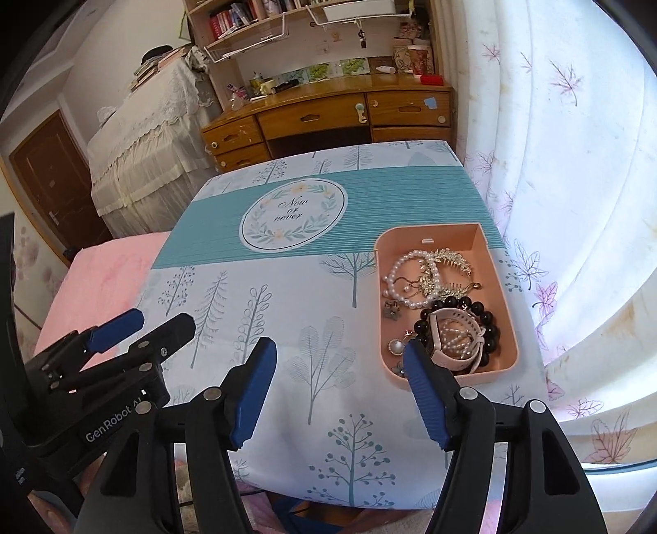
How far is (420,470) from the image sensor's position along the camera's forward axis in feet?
0.570

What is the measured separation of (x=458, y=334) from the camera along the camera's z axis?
0.238 metres

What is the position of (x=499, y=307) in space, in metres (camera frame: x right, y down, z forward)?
(0.164, 0.025, 0.219)

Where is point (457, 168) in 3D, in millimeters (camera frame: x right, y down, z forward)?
(240, -230, 431)

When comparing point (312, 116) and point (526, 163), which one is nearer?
point (526, 163)

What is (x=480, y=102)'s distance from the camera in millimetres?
478

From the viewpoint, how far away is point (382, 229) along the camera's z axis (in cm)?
36.2

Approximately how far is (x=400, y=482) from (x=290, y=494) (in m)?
0.107

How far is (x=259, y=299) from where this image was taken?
0.331 metres

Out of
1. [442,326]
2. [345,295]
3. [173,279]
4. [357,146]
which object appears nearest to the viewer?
[442,326]

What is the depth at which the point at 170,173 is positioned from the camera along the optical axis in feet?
3.629

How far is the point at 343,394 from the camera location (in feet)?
0.777

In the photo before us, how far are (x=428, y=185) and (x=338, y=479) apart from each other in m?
0.452

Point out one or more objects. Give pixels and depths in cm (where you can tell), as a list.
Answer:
- pearl bracelet [396, 269]
- peach-pink tray [455, 238]: 29.1 cm
- pale pink watch [456, 321]: 24.7 cm
- gold hair comb [450, 258]: 28.4 cm
- black bead bracelet [491, 325]

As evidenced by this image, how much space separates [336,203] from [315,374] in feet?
0.947

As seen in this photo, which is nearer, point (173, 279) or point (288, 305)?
point (288, 305)

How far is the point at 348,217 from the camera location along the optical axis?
39.3 cm

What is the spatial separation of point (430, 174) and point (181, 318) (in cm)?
46.4
